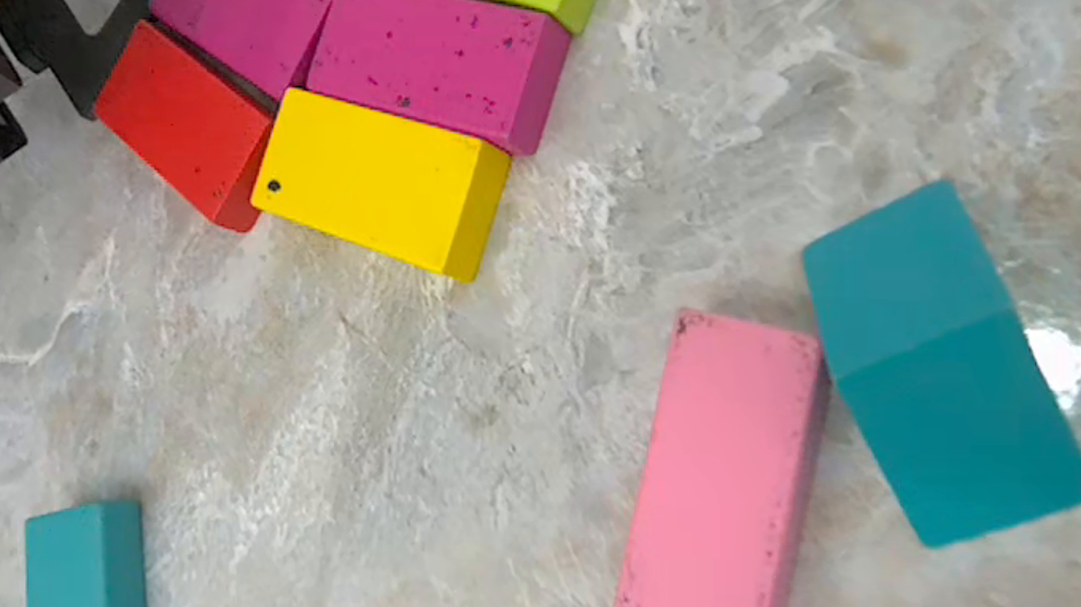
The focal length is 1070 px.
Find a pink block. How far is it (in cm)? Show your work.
Location: (740, 380)
Opposite edges: (640, 480), (803, 512)
Span in pixels = √((803 − 640)² + (512 − 480)²) = 166 px
True span ≈ 3.0 cm
Distance from the camera = focal length × true span / span in pixels = 1070 × 3.0 / 166 = 19.3 cm
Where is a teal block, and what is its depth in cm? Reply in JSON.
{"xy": [83, 545], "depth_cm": 27.6}
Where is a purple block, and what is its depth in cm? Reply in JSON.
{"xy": [242, 10], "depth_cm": 28.3}
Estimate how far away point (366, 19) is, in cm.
26.3
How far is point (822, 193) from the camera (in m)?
0.216
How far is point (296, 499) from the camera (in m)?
0.264
